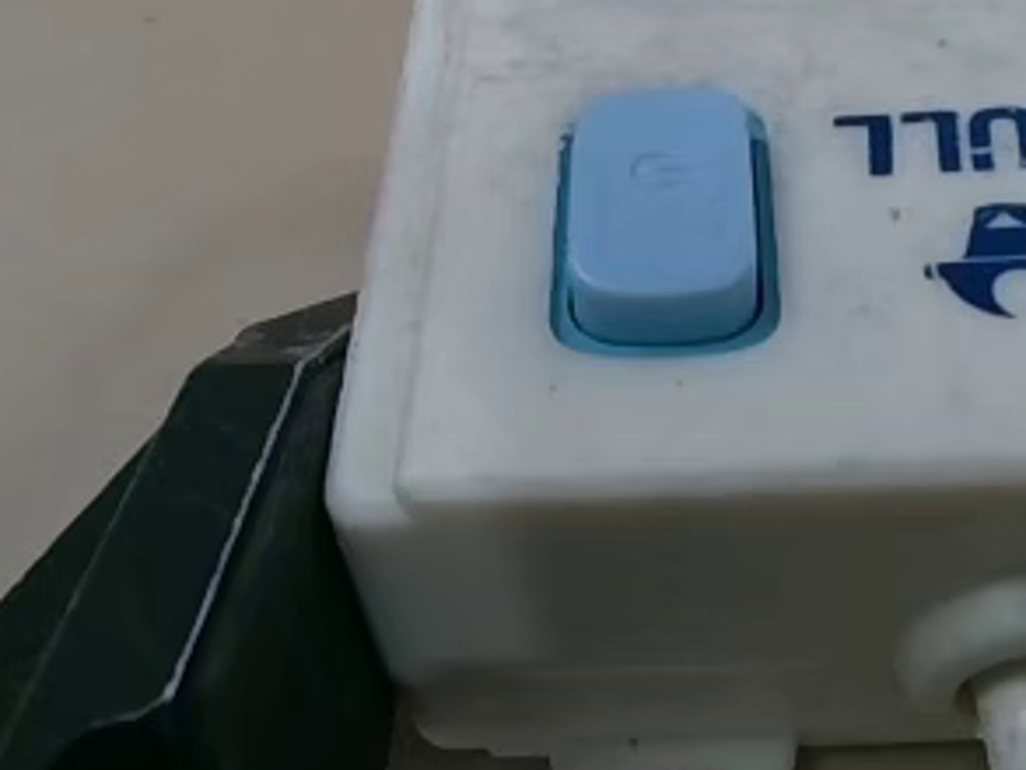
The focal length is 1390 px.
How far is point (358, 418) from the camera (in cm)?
7.1
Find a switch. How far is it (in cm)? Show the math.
Location: (660, 204)
Edge pixels: (565, 217), (758, 217)
Size in the image = 758 − 565 = 193 px
Real size ≈ 1.0 cm
Distance from the camera = focal length × real size / size in the image = 1390 × 1.0 / 193 = 7.2 cm
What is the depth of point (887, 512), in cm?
6.9
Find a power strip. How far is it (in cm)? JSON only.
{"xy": [845, 344], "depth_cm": 7.3}
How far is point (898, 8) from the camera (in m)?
0.09
